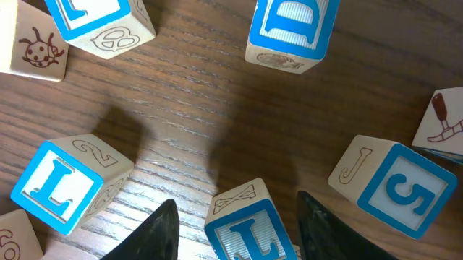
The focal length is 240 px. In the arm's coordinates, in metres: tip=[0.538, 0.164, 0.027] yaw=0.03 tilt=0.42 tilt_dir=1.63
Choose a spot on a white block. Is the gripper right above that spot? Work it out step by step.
White block: pixel (439, 133)
Spot straight below the gripper: (228, 214)
Error right in the image ≈ 0.094 m
Error up in the image ≈ 0.033 m
Image right, in the arm's axes = (cos(yaw), sin(yaw)) = (cos(0.03), sin(0.03)) = (1.000, 0.030)
Image up, in the arm's axes = (-sin(yaw), cos(yaw)) = (-0.030, 1.000)
Move = error right × image right + error up × image up = 0.094 × (1.000, 0.030) + 0.033 × (-0.030, 1.000) = (0.093, 0.036) m
Target = tip + move = (0.538, 0.164) + (0.093, 0.036) = (0.631, 0.200) m
Distance to move = √(0.093² + 0.036²) = 0.100 m
Lined up (within 0.02 m)? 0.100 ≥ 0.02, so no
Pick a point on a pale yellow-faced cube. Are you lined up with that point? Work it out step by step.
Pale yellow-faced cube: pixel (34, 47)
Spot straight below the gripper: (228, 214)
Error right in the image ≈ -0.085 m
Error up in the image ≈ 0.070 m
Image right, in the arm's axes = (cos(yaw), sin(yaw)) = (cos(0.03), sin(0.03)) = (1.000, 0.030)
Image up, in the arm's axes = (-sin(yaw), cos(yaw)) = (-0.030, 1.000)
Move = error right × image right + error up × image up = -0.085 × (1.000, 0.030) + 0.070 × (-0.030, 1.000) = (-0.087, 0.067) m
Target = tip + move = (0.538, 0.164) + (-0.087, 0.067) = (0.451, 0.231) m
Distance to move = √((-0.087)² + 0.067²) = 0.110 m
Lined up (within 0.02 m)? 0.110 ≥ 0.02, so no
